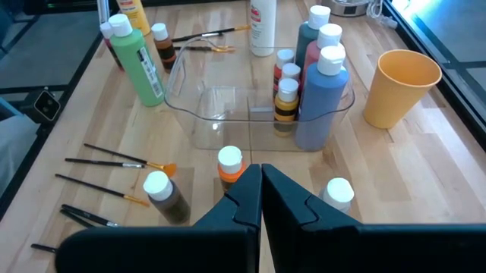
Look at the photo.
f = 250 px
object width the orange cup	0.075 m
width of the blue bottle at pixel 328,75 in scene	0.043 m
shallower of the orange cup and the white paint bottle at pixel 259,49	the orange cup
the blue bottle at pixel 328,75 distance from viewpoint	0.279 m
